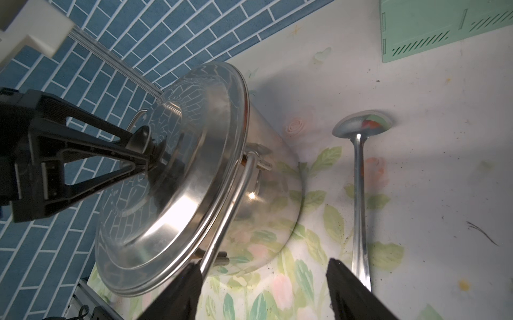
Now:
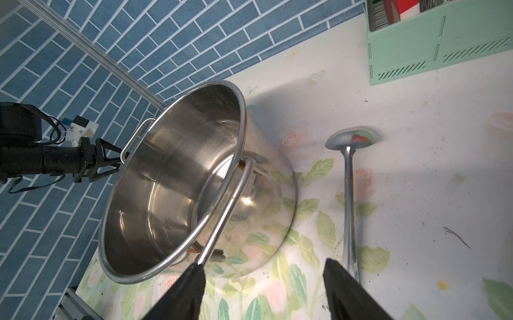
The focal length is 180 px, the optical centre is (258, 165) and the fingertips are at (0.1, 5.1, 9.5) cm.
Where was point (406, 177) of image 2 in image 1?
[424, 166]
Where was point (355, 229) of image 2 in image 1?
[366, 223]
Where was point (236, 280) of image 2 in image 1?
[241, 275]
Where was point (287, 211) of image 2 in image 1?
[294, 205]
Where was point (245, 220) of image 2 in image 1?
[249, 219]
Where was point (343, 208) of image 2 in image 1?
[352, 201]
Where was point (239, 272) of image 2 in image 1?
[244, 270]
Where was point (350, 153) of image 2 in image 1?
[361, 141]
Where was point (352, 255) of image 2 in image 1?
[363, 251]
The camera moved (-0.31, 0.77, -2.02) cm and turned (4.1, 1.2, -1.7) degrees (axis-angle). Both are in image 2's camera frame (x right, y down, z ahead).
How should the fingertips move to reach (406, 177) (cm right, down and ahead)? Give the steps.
In image 1: (424, 166)
Lens distortion: small
With the camera's turn undone = (424, 166) rotated by (-4.1, -1.2, 1.7) degrees = (417, 184)
Parallax in x = 417 - 406 = 11 px
Pixels from centre = 417 - 258 = 159 px
Depth = (focal length × move right - pixels from centre × move ahead) / parallax = (180 × (-0.31) - 159 × (-2.02)) / 11 = (-55.8 - (-321.18)) / 11 = 265.38 / 11 = 24.1 cm
Right of the camera ≈ 19.8 cm
Down from the camera ≈ 1.4 cm
From the fingertips = (right, down, depth) - fingertips = (19.8, 1.4, 24.1) - (0.1, 5.1, 9.5) = (19.7, -3.7, 14.6) cm
If I closed now, would that point be between the fingertips? no
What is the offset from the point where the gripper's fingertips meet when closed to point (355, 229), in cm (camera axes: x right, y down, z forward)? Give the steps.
In image 1: (366, 223)
Lens distortion: small, but non-square pixels can throw off triangulation
Depth ≈ 24.3 cm
Right of the camera ≈ 13.0 cm
Down from the camera ≈ 8.0 cm
From the fingertips = (right, down, depth) - fingertips = (13.0, 8.0, 24.3) - (0.1, 5.1, 9.5) = (12.9, 2.9, 14.8) cm
If I closed now, would that point be between the fingertips? no
